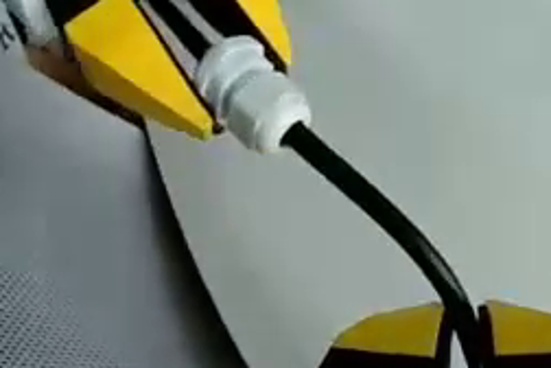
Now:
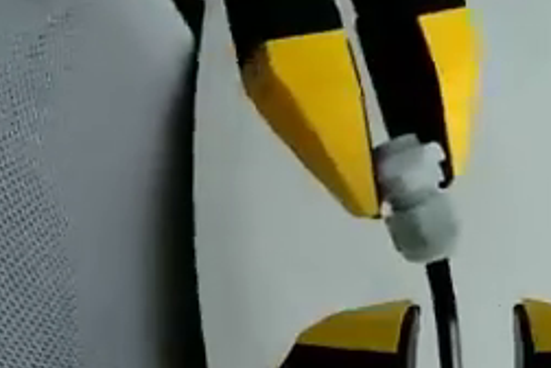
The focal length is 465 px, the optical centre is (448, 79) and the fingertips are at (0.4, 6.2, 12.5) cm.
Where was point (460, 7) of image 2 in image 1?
out of view
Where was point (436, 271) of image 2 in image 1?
[300, 141]
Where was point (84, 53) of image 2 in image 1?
[39, 185]
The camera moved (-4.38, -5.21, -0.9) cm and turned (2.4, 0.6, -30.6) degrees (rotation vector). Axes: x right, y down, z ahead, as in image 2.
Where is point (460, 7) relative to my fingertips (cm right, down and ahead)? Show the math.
Match in image 1: out of view, so can't triangulate
Estimated depth ≈ 13.4 cm
Right of the camera = (x − centre x) × depth ÷ focal length = (460 − 448) × 13.4 ÷ 465 = 0.3 cm
Down from the camera = (y − centre y) × depth ÷ focal length = (7 − 79) × 13.4 ÷ 465 = -2.1 cm
From the fingertips = (right, down, depth) − fingertips = (0.3, -2.1, 13.4) − (0.4, 6.2, 12.5) = (-0.1, -8.3, 0.9) cm
Is that point where the fingertips would close? no
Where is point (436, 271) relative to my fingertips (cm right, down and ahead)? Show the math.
Match in image 1: (300, 141)
Lens distortion: noticeable, but triangulation still works here
With the camera's turn undone = (300, 141) rotated by (-2.4, -0.6, 30.6) degrees = (278, 74)
Disparity in y = 74 − 271 = -197 px
Pixels from centre = 74 − 79 = -5 px
Depth = (focal length × move down − pixels from centre × move ahead) ÷ disparity = (465 × (-5.21) − (-5) × (-0.9)) ÷ (-197) = (-2422.65 − 4.5) ÷ (-197) = -2427.15 ÷ (-197) = 12.3 cm
Right of the camera ≈ -0.3 cm
Down from the camera ≈ 5.4 cm
From the fingertips = (right, down, depth) − fingertips = (-0.3, 5.4, 12.3) − (0.4, 6.2, 12.5) = (-0.7, -0.8, -0.2) cm
Is that point where the fingertips would close? yes
